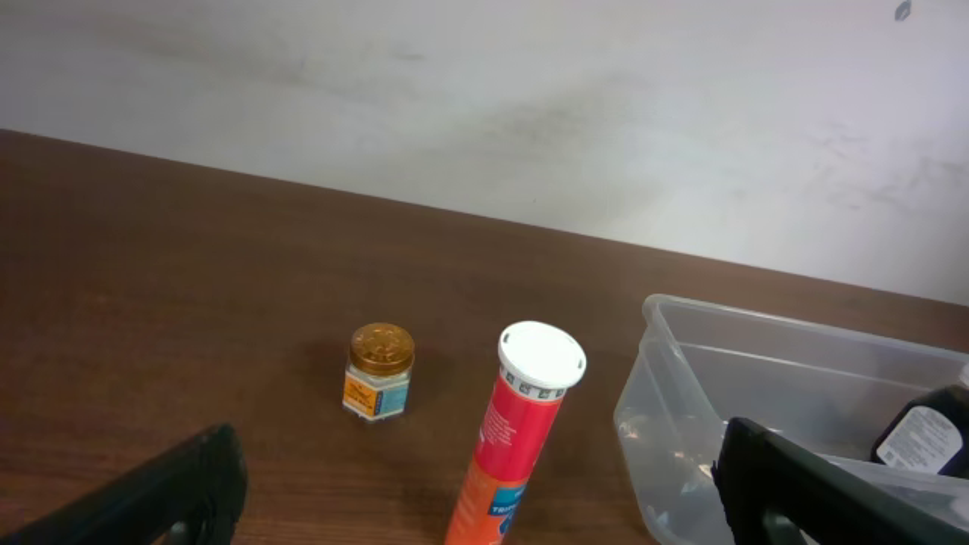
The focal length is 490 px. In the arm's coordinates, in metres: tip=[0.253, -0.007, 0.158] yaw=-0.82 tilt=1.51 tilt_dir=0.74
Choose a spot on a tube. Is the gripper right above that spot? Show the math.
Tube: pixel (515, 439)
Spot straight below the gripper: below the image
Gap right in the image ≈ 0.028 m
Gap up in the image ≈ 0.063 m
Image right, in the arm's axes = (cos(yaw), sin(yaw)) = (cos(-0.82), sin(-0.82)) = (0.682, -0.731)
Image up, in the arm's axes = (-sin(yaw), cos(yaw)) = (0.731, 0.682)
Move = gap right * image right + gap up * image up = 0.028 * (0.682, -0.731) + 0.063 * (0.731, 0.682) = (0.065, 0.022) m
Goal = tip + move = (0.253, -0.007) + (0.065, 0.022) = (0.318, 0.015) m
Distance to move = sqrt(0.065^2 + 0.022^2) = 0.069 m
Lined up (within 0.02 m)? 0.069 >= 0.02, so no
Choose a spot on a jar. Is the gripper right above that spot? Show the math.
Jar: pixel (379, 371)
Spot straight below the gripper: below the image
Gap right in the image ≈ -0.034 m
Gap up in the image ≈ 0.160 m
Image right, in the arm's axes = (cos(yaw), sin(yaw)) = (cos(-0.82), sin(-0.82)) = (0.682, -0.731)
Image up, in the arm's axes = (-sin(yaw), cos(yaw)) = (0.731, 0.682)
Move = gap right * image right + gap up * image up = -0.034 * (0.682, -0.731) + 0.160 * (0.731, 0.682) = (0.094, 0.134) m
Goal = tip + move = (0.253, -0.007) + (0.094, 0.134) = (0.347, 0.127) m
Distance to move = sqrt(0.094^2 + 0.134^2) = 0.164 m
Lined up (within 0.02 m)? 0.164 >= 0.02, so no
